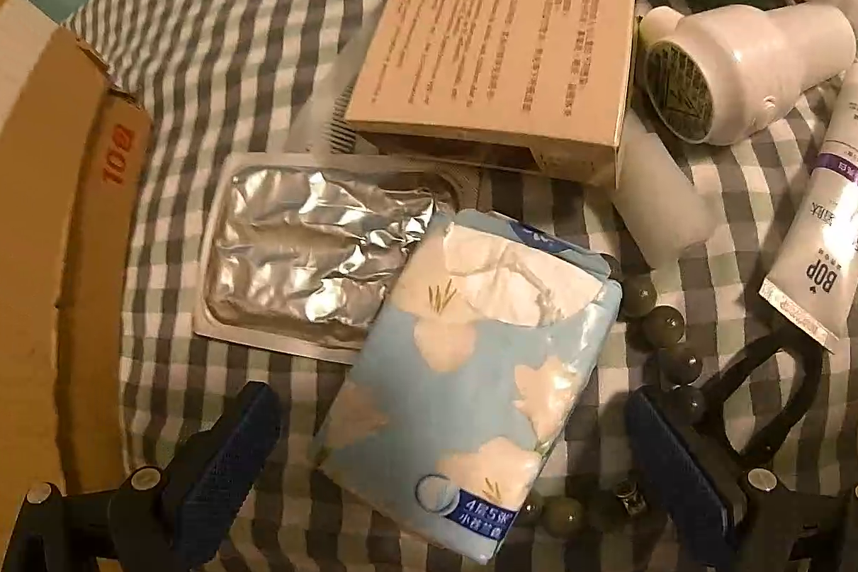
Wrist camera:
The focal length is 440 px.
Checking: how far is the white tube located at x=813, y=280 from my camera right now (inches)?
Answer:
3.7 inches
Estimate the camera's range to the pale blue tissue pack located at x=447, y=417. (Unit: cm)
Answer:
9.4 centimeters
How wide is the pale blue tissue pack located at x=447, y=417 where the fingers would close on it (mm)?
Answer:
51 millimeters
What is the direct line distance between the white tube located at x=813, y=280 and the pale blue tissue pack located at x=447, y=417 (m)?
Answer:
0.108 meters
